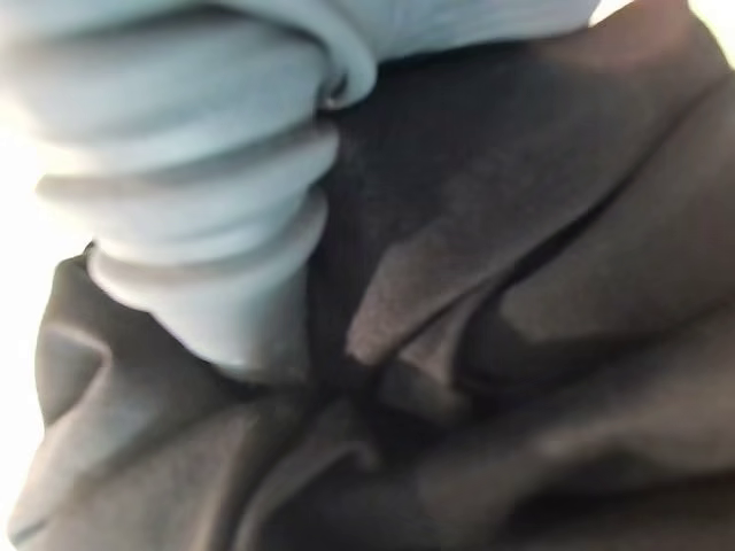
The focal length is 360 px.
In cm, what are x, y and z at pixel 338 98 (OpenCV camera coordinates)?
(-0.2, -4.0, 7.4)

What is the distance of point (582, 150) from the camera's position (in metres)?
0.08

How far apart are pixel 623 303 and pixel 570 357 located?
15mm

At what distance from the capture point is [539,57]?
0.257 feet

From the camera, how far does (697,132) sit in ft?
0.24

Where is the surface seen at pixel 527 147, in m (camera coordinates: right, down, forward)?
(0.038, -0.031, 0.077)

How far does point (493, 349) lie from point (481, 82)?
0.06 metres

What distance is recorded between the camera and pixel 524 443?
0.07 meters

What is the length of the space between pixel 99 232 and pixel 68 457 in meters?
0.05

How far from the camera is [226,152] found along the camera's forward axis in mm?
60

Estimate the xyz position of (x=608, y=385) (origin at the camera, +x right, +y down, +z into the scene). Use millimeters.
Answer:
(48, 17, 68)

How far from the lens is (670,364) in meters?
0.07

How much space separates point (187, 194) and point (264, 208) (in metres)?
0.01

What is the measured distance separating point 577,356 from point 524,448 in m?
0.02

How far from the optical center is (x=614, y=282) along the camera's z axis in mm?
75

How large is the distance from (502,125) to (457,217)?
0.02 meters

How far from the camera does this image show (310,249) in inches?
2.87

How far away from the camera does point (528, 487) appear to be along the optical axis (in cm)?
6.9
